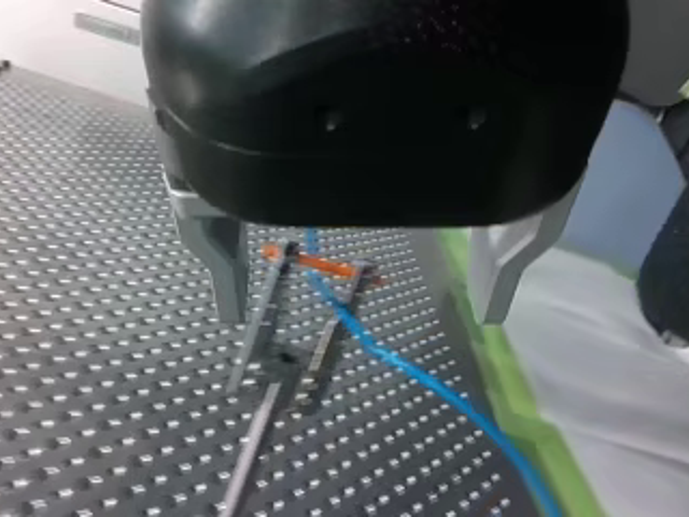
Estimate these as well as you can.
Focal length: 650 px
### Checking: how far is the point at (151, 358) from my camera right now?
Looks like 39.0 centimeters.

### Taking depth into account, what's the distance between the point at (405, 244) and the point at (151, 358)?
That's roughly 37.2 centimeters.

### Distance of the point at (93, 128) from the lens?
Approximately 68.8 centimeters.

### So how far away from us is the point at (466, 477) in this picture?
About 39.8 centimeters.

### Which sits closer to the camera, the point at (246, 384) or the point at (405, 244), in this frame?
The point at (246, 384), it seems.

